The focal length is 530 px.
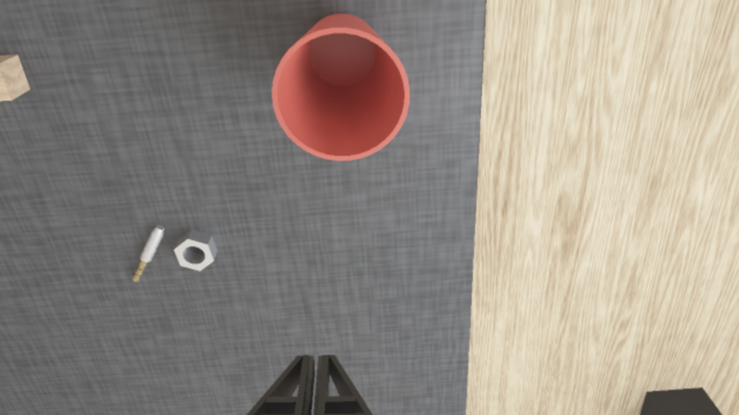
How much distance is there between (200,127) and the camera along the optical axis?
44.5 cm

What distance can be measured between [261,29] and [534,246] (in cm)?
136.2

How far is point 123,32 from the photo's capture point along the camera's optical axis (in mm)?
404

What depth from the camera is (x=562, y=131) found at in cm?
141.6

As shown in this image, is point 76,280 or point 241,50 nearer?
point 241,50

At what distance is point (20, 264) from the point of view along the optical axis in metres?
0.507

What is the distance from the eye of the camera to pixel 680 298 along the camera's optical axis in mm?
1737

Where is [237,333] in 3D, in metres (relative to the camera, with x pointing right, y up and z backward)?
(-0.141, -0.135, -0.563)

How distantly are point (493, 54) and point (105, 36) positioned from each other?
1.065 metres

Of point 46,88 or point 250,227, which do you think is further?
point 250,227

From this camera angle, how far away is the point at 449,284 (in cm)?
54.1

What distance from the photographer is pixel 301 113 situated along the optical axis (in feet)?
1.171

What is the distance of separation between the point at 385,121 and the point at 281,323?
0.295 meters

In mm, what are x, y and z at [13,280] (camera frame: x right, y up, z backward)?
(-350, -72, -517)

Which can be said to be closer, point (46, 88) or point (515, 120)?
point (46, 88)

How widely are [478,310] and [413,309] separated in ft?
4.049

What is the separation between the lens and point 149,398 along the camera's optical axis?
60.8 centimetres
